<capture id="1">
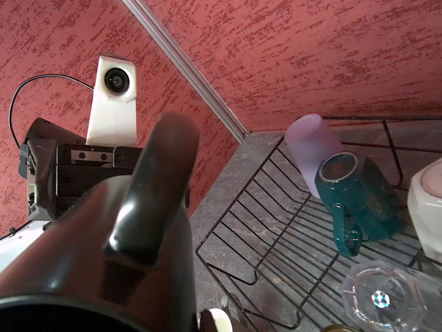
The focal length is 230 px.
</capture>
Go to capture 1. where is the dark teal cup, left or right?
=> Right.
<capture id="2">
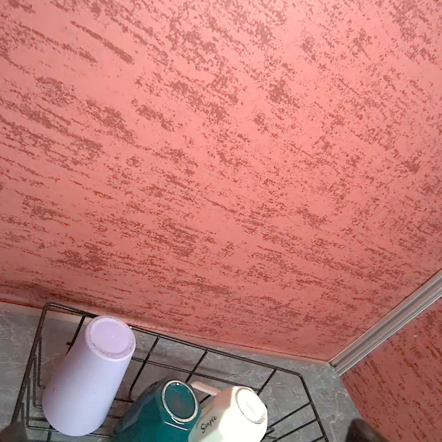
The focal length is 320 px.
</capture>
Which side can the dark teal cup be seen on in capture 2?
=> Left.
